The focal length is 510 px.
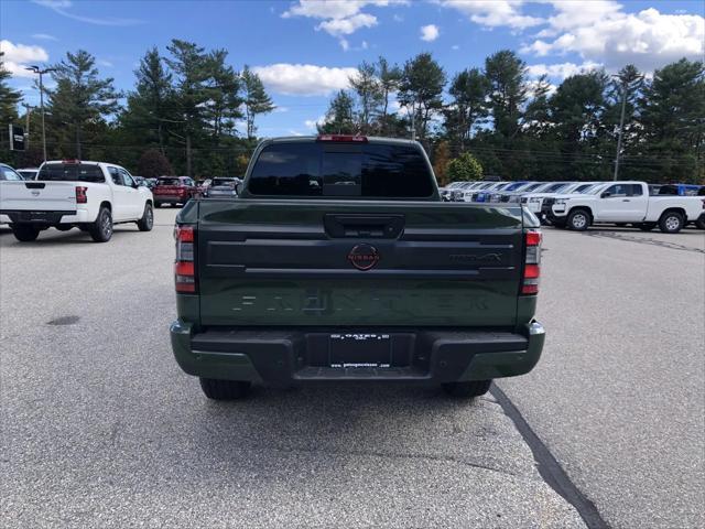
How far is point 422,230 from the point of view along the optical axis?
9.51ft

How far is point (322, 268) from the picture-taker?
2846 mm

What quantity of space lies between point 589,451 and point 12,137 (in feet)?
79.1

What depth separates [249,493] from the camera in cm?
276

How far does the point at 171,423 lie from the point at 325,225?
186cm

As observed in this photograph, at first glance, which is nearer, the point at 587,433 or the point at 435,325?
the point at 435,325

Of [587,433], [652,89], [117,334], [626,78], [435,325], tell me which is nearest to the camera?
[435,325]

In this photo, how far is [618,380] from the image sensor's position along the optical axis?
14.8 ft

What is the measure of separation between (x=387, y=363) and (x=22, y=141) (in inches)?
951

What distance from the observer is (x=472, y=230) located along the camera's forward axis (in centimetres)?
291

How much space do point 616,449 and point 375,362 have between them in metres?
1.74

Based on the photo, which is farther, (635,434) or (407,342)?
(635,434)

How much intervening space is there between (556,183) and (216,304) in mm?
27756

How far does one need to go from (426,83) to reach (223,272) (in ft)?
250

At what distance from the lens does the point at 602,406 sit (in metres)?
3.97

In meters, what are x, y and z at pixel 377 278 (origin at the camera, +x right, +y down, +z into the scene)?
(0.14, 0.08, 2.88)

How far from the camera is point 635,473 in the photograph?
119 inches

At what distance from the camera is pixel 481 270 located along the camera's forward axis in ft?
9.53

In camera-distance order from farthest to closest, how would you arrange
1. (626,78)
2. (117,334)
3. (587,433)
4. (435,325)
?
(626,78), (117,334), (587,433), (435,325)

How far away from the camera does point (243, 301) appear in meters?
2.86

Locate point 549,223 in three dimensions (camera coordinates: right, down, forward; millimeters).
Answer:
(8826, -1854, 22703)

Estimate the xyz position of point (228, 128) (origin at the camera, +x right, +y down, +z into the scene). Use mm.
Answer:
(-17427, -19131, 71125)

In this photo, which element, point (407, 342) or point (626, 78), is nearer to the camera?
point (407, 342)
